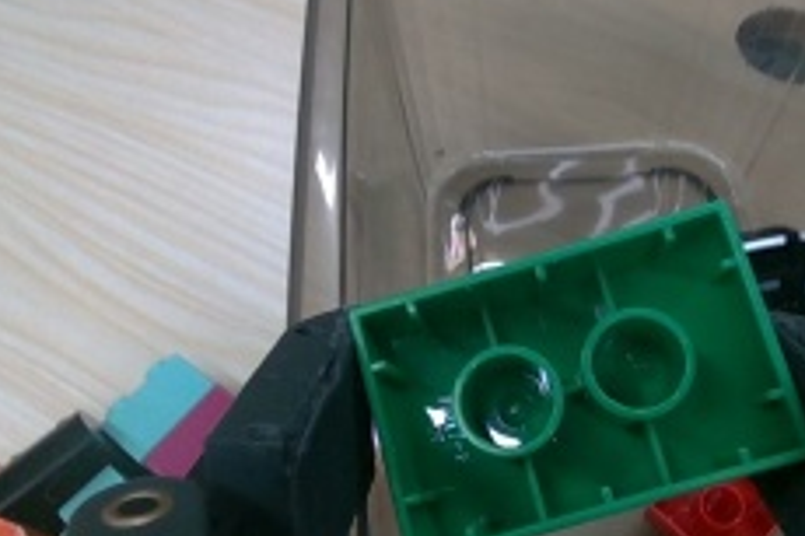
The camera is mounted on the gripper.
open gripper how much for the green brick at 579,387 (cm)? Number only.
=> 2.9
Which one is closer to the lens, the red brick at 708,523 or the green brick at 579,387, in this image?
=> green brick
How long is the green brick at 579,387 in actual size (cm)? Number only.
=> 4.5
